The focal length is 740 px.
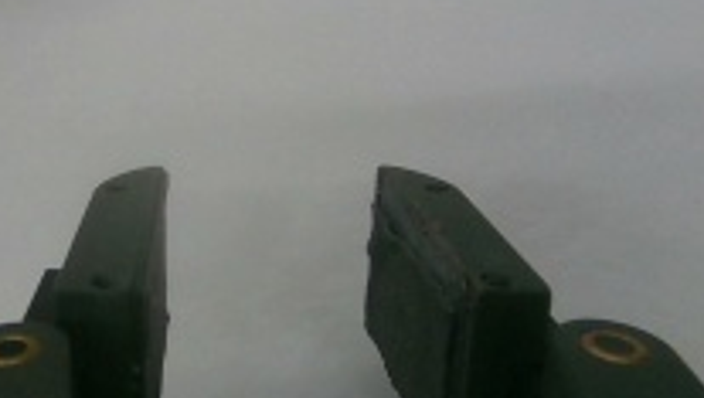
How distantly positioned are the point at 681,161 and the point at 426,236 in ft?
0.238

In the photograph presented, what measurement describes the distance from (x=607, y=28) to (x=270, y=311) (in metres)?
0.087

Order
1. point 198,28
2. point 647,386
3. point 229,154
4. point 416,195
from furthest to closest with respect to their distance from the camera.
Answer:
point 198,28, point 229,154, point 416,195, point 647,386

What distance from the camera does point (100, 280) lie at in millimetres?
72

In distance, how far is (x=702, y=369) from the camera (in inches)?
4.70

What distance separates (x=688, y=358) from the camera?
120mm

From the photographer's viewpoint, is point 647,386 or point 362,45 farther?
point 362,45

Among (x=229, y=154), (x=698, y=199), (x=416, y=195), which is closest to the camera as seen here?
(x=416, y=195)

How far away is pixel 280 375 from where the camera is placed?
0.127 m

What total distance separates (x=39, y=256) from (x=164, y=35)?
64 millimetres

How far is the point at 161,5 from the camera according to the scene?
185 millimetres

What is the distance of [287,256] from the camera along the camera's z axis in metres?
0.139

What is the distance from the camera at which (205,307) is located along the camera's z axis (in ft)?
0.447

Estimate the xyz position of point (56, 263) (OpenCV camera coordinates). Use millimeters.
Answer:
(-61, 14, 147)

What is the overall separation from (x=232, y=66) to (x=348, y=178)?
44 millimetres

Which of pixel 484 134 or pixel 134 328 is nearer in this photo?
pixel 134 328

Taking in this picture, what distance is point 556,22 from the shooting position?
0.160 m

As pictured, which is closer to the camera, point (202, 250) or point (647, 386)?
point (647, 386)

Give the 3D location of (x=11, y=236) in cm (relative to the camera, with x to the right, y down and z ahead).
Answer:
(-7.4, 0.8, 15.3)

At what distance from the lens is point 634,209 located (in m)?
0.134

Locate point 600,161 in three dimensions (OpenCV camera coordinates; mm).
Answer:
(42, -7, 141)
